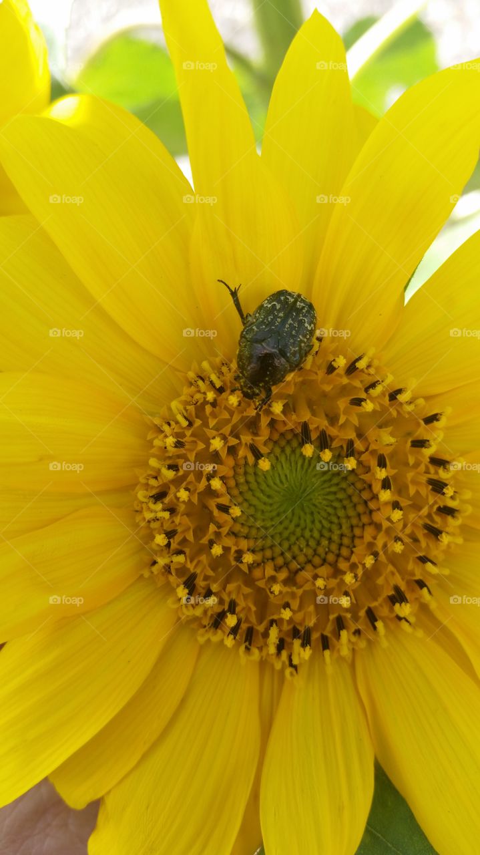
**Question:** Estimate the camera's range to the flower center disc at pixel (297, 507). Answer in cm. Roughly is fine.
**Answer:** 13 centimetres

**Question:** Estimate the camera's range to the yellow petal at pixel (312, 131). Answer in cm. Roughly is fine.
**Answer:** 12 centimetres

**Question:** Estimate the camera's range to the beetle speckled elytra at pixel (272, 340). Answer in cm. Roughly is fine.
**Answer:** 12 centimetres

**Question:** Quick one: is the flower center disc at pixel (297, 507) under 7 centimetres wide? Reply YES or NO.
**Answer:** YES

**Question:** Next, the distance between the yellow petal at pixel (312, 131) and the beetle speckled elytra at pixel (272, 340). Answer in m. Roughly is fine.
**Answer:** 0.03 metres

